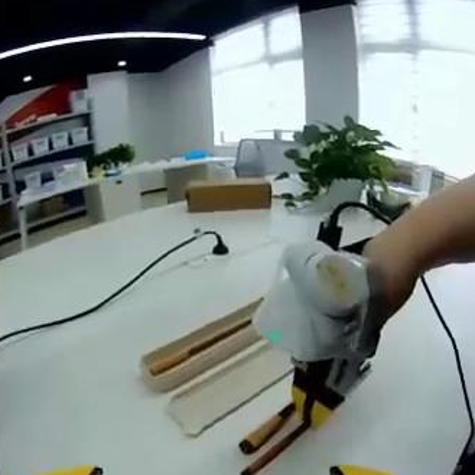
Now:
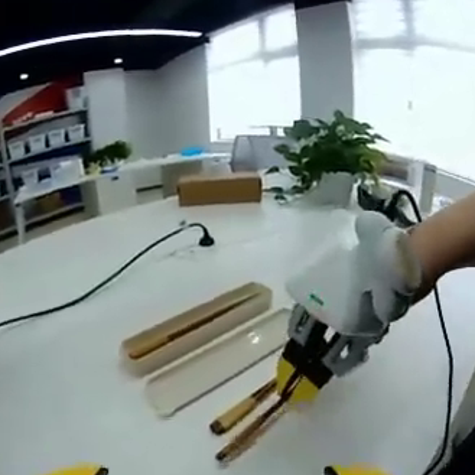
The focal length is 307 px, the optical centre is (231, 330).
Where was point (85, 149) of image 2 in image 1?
[89, 152]
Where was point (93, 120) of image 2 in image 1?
[96, 123]
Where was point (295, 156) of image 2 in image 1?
[305, 162]
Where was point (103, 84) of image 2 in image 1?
[106, 87]
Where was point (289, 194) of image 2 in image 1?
[299, 200]
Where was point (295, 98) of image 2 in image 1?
[300, 102]
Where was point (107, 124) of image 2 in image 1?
[111, 127]
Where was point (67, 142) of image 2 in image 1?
[70, 145]
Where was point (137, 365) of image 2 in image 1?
[159, 382]
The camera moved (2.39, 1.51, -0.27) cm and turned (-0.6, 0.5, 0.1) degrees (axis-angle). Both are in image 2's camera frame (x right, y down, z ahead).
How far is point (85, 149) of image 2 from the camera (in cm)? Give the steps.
Same point in image 1: (89, 152)
Lens distortion: too large to triangulate
Estimated depth: about 341.7 cm
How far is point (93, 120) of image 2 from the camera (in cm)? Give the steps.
Same point in image 1: (96, 123)
Lens distortion: too large to triangulate
Estimated depth: about 325.4 cm
